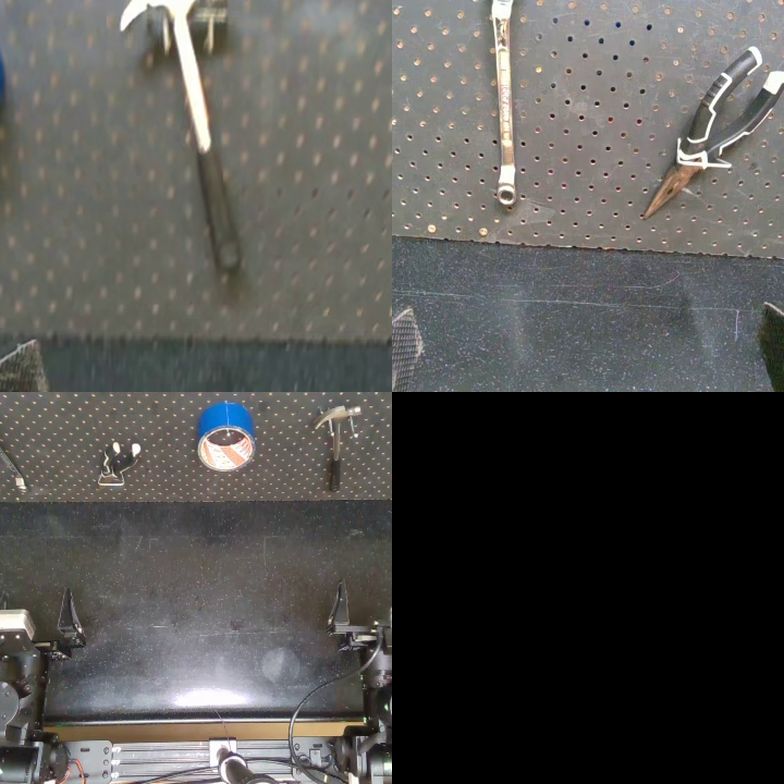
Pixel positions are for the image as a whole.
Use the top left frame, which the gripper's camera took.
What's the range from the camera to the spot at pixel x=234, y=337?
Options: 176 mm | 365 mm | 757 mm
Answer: 365 mm
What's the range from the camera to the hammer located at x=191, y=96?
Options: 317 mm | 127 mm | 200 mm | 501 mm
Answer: 317 mm
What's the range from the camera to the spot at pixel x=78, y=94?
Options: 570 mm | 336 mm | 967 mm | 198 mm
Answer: 336 mm
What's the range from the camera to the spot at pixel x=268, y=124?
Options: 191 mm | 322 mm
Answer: 322 mm
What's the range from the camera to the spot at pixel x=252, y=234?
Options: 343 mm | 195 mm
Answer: 343 mm
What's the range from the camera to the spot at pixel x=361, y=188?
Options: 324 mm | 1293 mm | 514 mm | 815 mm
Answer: 324 mm
